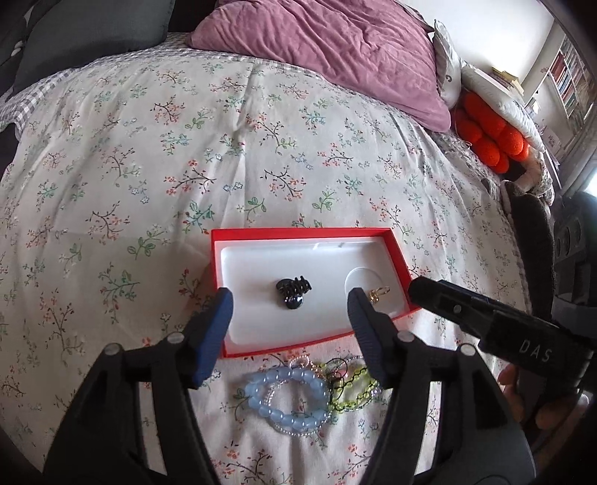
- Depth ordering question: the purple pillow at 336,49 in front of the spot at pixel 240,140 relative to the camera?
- Nope.
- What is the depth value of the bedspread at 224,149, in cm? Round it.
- 27 cm.
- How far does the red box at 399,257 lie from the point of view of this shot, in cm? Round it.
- 21 cm.
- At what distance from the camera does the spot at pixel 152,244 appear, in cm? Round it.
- 19 cm.
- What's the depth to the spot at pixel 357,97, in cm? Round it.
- 43 cm.
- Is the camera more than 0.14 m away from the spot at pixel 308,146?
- Yep.
